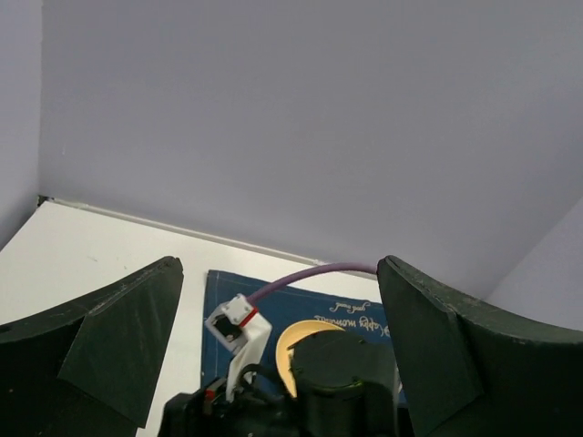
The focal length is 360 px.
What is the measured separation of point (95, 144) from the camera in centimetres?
67.3

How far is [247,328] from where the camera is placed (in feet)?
0.947

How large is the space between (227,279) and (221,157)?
0.244 m

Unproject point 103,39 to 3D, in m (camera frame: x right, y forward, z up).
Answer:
(-0.313, 0.578, 0.302)

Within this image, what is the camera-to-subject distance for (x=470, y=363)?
7.6 centimetres

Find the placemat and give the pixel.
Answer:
(274, 297)

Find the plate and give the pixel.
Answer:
(283,352)

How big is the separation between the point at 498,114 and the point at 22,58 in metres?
0.854

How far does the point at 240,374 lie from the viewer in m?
0.284

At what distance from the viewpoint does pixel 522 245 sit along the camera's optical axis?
37.76 inches

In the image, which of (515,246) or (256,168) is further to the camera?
(515,246)

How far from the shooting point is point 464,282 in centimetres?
101.9

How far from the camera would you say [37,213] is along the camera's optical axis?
0.651m

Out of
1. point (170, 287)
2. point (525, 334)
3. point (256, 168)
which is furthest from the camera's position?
point (256, 168)

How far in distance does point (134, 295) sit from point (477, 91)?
77.6cm

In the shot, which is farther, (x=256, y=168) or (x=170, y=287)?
(x=256, y=168)

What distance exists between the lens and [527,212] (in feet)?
2.939

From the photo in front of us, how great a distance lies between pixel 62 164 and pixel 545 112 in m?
0.987

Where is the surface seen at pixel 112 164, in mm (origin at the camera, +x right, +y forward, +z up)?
(-359, 700, 117)
